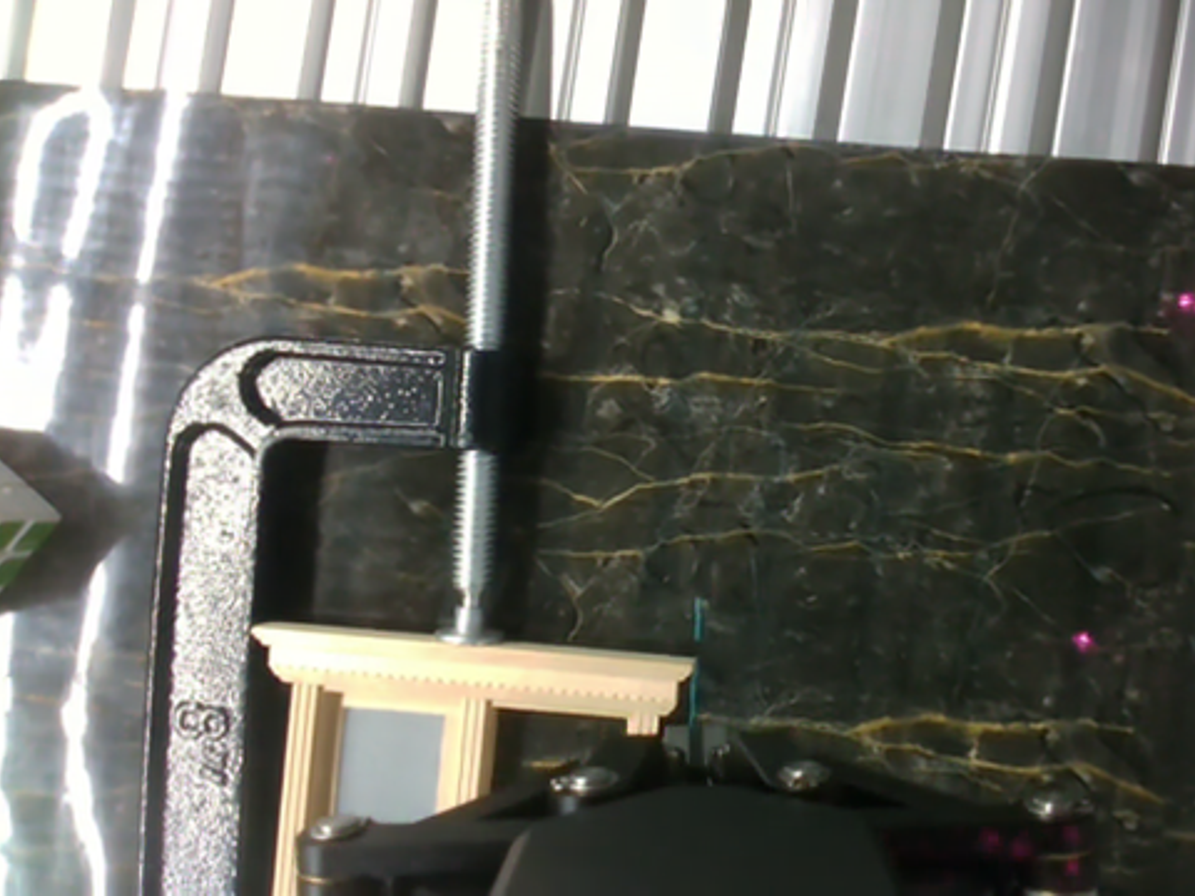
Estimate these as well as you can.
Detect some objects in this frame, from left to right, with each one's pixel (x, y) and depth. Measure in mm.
1. black metal c-clamp: [255, 396]; 420 mm
2. wooden miniature window frame: [329, 670]; 412 mm

